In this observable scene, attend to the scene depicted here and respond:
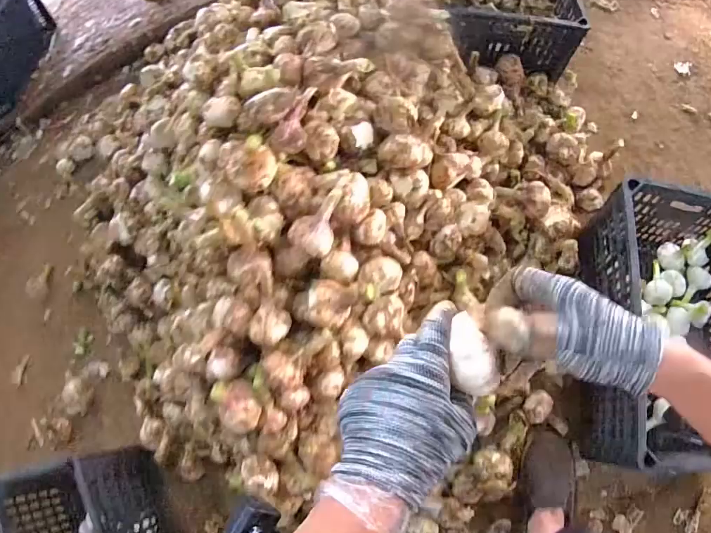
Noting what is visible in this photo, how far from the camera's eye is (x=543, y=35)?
72.2cm

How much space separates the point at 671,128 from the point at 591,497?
35.61 inches

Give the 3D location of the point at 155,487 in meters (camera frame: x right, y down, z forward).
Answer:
(-0.384, 0.374, 0.651)

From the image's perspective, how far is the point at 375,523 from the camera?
225mm

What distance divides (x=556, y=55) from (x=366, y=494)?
91.1cm

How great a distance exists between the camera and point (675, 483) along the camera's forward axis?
0.56 meters

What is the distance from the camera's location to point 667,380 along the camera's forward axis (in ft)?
0.71

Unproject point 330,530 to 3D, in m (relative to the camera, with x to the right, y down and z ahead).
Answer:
(-0.023, 0.167, 0.242)

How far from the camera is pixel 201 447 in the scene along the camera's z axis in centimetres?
68.1

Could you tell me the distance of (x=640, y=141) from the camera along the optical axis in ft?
2.74

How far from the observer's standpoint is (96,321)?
0.83 metres

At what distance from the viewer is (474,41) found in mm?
742

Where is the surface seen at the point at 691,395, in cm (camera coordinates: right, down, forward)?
(21.6, 7.9, 20.8)

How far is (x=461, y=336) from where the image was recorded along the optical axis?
0.912ft
